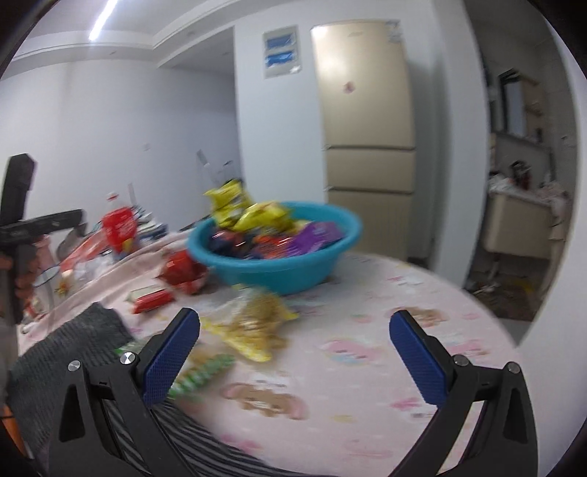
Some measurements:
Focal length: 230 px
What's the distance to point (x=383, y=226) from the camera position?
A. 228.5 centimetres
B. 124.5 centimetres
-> B. 124.5 centimetres
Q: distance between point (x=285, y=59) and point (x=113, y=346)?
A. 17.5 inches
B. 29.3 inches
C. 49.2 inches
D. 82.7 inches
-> D. 82.7 inches
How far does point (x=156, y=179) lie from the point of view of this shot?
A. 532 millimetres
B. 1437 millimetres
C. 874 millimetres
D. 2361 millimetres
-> D. 2361 millimetres
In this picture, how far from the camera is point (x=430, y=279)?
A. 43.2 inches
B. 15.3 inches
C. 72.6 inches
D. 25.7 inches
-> B. 15.3 inches
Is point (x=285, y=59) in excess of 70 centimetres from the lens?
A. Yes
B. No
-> A. Yes
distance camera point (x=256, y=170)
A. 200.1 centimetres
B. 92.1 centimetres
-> A. 200.1 centimetres
